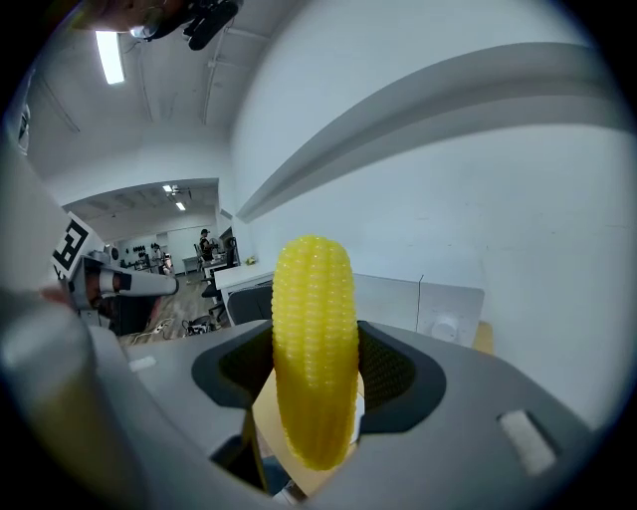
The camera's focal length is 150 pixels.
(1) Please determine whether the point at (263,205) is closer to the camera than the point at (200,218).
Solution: yes
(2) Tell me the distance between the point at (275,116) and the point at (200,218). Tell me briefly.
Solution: ~230.0 in
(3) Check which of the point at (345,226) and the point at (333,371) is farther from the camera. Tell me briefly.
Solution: The point at (345,226).
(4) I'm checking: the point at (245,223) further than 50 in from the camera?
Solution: yes
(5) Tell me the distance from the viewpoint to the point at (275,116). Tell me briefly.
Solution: Around 29.9 in.
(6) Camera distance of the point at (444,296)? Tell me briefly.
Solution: Somewhere near 6.9 in.
